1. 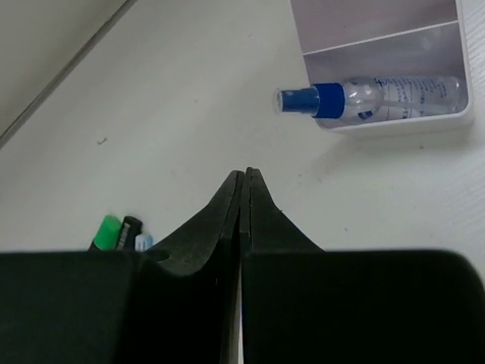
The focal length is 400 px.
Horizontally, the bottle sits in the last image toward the right.
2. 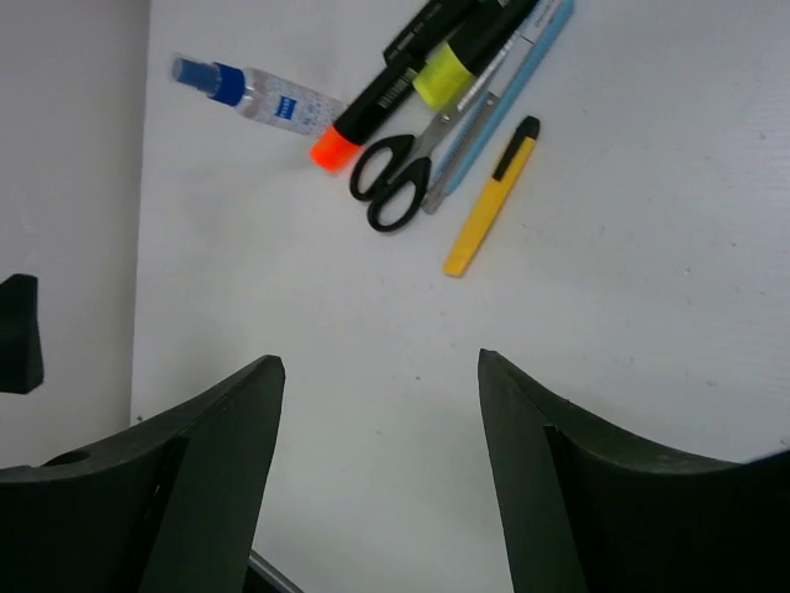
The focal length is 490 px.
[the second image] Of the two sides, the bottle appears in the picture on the left.
